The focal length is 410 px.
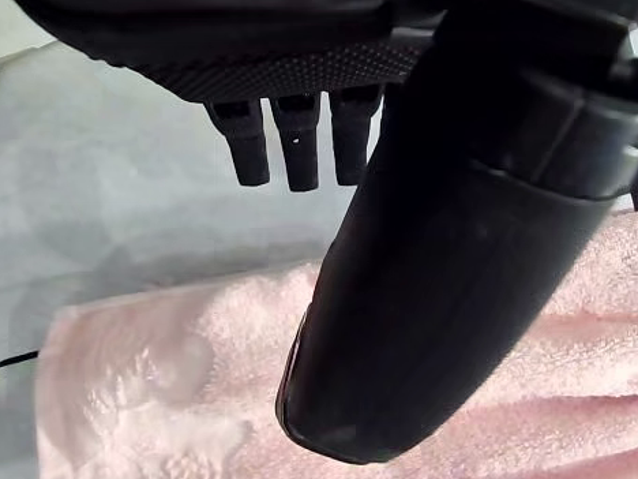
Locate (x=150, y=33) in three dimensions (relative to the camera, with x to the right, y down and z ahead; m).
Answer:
(-0.024, -0.030, 0.059)

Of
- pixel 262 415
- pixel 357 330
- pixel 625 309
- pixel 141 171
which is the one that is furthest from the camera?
pixel 141 171

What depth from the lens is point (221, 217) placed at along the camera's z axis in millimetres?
310

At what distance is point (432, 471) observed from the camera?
0.729 ft

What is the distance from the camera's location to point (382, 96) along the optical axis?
0.090 meters

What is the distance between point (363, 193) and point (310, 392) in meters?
0.038

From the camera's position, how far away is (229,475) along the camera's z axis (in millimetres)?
231

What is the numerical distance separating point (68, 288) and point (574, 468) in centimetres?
35.5

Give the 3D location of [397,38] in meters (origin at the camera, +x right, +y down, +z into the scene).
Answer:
(0.012, -0.030, 0.060)

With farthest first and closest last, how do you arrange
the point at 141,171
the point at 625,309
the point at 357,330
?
the point at 141,171
the point at 625,309
the point at 357,330

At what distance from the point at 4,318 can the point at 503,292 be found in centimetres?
40.9

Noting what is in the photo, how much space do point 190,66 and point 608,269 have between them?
0.640 ft

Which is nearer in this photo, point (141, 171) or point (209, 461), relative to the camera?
point (209, 461)

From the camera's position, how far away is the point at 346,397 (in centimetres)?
7.0

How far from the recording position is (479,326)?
5.7cm

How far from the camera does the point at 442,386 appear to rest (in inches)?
2.54

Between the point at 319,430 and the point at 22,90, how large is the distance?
0.374 metres

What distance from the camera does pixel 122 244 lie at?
0.325m

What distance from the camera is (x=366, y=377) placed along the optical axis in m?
0.066

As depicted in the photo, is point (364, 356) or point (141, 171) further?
point (141, 171)

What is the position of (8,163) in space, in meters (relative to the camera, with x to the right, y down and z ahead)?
(-0.247, -0.061, 0.336)

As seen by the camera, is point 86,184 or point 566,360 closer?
point 566,360
